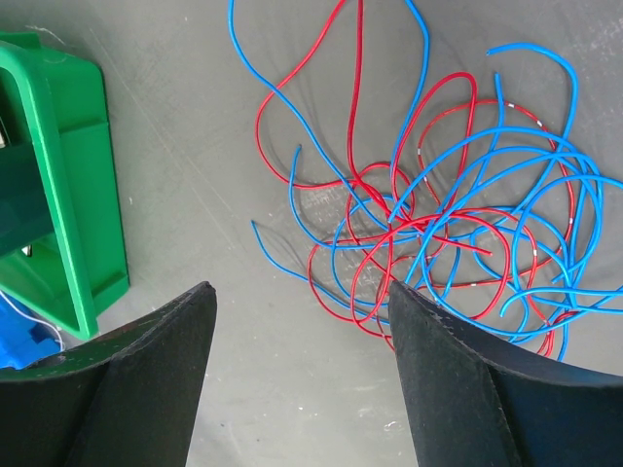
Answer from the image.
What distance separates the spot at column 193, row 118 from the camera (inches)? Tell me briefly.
That's 9.9 inches.
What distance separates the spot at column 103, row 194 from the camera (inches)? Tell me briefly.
That's 11.9 inches.
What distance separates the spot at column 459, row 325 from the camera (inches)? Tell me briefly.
That's 3.9 inches.
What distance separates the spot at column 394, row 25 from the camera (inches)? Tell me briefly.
That's 6.9 inches.
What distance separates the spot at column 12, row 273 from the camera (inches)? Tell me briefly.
That's 15.0 inches.
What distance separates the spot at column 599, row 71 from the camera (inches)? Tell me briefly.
That's 6.0 inches.
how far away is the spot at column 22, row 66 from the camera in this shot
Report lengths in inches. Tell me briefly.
Roughly 8.4 inches.
